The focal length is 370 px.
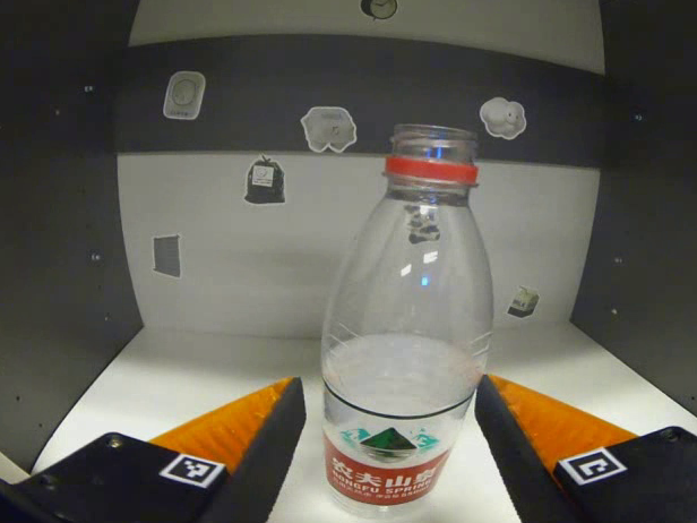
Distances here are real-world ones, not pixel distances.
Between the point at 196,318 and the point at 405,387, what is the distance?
305 mm

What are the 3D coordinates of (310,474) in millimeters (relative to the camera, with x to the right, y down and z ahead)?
(-30, 163, 201)

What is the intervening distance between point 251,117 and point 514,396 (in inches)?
11.44

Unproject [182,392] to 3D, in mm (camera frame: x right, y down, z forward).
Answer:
(-144, 132, 272)

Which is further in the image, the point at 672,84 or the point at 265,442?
the point at 672,84

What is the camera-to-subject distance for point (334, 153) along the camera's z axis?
29.4cm

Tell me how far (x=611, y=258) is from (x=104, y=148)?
0.509 meters

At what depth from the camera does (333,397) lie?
0.424 feet

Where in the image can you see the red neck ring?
(432, 171)

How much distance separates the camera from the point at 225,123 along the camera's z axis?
0.278 metres

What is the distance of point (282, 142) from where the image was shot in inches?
11.32

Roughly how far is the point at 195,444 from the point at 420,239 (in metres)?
0.107

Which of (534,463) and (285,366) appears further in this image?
(285,366)

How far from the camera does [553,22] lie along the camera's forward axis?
0.239m

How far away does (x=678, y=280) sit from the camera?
0.211m

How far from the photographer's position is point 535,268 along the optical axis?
353 millimetres

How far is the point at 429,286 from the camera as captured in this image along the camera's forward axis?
0.110 m

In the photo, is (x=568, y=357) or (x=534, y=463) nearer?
(x=534, y=463)
